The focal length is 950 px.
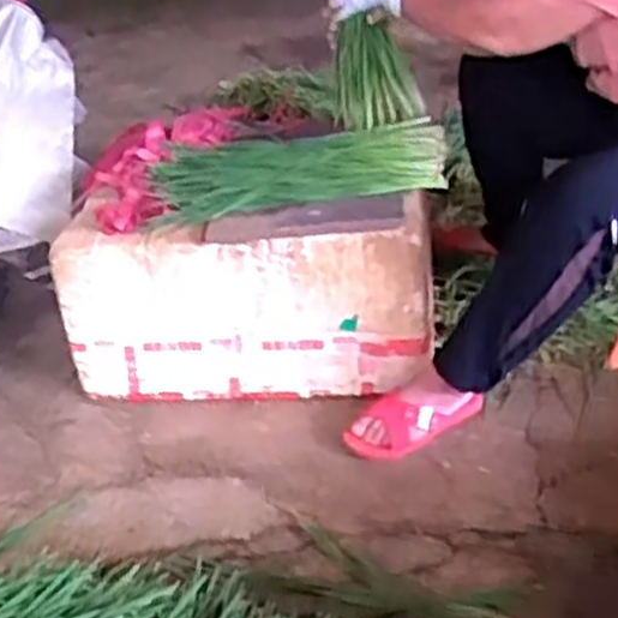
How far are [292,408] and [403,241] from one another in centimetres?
34.4

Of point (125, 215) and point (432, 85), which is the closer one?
point (125, 215)

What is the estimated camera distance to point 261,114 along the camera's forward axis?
6.622ft

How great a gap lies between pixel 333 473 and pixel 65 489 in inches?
16.00

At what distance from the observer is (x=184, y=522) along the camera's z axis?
132.6 cm

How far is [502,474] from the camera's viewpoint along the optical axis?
1.361m

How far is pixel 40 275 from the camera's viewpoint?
4.929ft

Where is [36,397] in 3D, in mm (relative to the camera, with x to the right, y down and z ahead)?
(-475, 155, 1629)

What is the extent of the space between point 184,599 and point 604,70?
2.867ft

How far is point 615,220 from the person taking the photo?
115.0 cm

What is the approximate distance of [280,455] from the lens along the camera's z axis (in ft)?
4.754

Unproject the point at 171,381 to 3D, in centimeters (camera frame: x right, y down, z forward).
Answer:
(-22.8, 11.9, 156.0)

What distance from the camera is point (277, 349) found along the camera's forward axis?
1509 mm

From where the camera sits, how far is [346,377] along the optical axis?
5.020ft

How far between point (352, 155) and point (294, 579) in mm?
604

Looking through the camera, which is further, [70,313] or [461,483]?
[70,313]

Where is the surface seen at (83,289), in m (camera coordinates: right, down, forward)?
(-0.352, -0.030, 1.460)

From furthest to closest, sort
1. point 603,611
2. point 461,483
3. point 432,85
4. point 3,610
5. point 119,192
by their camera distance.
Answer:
point 432,85, point 119,192, point 461,483, point 603,611, point 3,610

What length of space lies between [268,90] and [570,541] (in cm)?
112.4

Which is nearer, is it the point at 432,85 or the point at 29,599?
the point at 29,599

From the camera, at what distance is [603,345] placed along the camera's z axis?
1.583 m

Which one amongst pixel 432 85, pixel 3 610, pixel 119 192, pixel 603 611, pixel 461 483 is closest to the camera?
pixel 3 610

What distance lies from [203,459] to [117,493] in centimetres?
15.1
